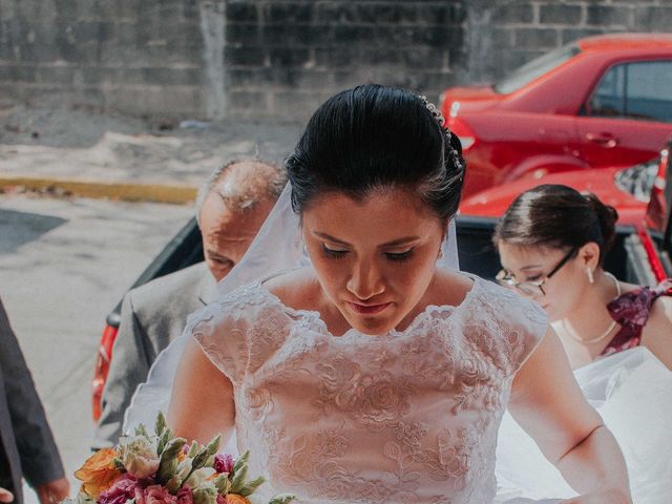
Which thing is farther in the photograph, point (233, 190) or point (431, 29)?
point (431, 29)

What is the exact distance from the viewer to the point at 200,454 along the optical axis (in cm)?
139

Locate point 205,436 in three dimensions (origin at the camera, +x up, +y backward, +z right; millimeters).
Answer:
(-378, -1777, -268)

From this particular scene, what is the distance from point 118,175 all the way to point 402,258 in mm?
7216

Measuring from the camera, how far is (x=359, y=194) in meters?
1.54

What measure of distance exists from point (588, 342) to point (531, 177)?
266cm

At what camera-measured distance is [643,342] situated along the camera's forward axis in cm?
277

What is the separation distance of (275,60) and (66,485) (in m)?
7.28

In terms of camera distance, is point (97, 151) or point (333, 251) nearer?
point (333, 251)

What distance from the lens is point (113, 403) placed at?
2.91 meters

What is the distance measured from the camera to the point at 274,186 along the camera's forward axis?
2.93 m

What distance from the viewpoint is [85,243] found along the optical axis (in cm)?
694

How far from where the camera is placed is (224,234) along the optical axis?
9.14 feet

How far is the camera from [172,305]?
9.54ft

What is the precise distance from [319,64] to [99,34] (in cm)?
242

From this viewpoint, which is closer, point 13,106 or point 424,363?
point 424,363

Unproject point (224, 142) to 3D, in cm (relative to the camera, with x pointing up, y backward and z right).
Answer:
(115, -907, -117)

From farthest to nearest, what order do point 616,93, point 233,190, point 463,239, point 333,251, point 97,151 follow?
1. point 97,151
2. point 616,93
3. point 463,239
4. point 233,190
5. point 333,251

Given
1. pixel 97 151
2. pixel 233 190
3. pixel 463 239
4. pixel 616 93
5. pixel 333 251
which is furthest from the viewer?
pixel 97 151

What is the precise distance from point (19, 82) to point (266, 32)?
2.86 metres

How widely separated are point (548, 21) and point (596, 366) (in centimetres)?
685

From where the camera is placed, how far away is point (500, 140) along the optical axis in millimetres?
5602

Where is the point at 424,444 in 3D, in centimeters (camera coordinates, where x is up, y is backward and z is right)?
(-39, -177, 18)
